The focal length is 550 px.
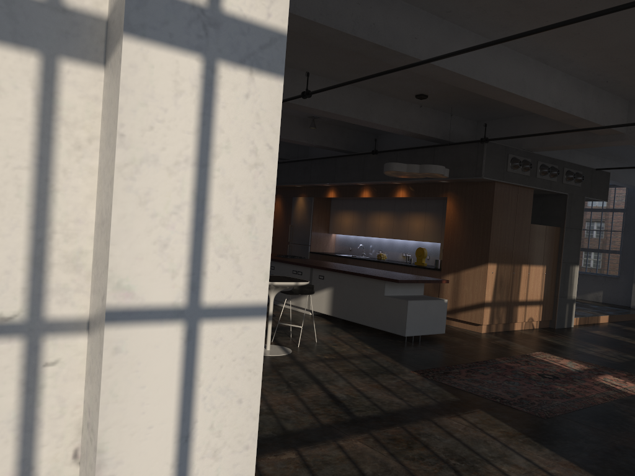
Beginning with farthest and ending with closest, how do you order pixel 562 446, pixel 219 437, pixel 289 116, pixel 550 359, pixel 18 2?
pixel 289 116, pixel 550 359, pixel 562 446, pixel 219 437, pixel 18 2

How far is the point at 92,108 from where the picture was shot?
4.17ft

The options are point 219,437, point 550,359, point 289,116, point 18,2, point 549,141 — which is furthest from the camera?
point 289,116

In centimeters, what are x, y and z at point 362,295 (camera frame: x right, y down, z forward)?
(36, 76, 915)

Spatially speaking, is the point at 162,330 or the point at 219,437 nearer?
the point at 162,330

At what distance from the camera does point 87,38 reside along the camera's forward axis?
1.25 m

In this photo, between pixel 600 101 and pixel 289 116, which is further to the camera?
pixel 289 116

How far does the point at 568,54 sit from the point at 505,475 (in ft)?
16.7

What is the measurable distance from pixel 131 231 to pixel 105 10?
0.52m

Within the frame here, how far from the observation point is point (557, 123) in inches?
370

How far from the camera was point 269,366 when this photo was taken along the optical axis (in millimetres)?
6365

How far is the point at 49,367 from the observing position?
1.26m

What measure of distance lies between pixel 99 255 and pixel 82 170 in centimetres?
20

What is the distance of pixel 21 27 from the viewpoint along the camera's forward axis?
117 cm

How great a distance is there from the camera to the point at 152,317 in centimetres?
126

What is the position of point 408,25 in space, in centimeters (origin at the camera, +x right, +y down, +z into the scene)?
(69, -228, 556)

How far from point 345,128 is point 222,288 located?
1143 cm

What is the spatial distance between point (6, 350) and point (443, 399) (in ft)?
16.1

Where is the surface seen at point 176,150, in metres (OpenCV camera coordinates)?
(-0.38, -0.23, 1.26)

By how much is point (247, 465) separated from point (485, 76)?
5862 millimetres

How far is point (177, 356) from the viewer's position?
1298mm

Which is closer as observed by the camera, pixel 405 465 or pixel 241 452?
pixel 241 452

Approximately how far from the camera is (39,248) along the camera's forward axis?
48.2 inches
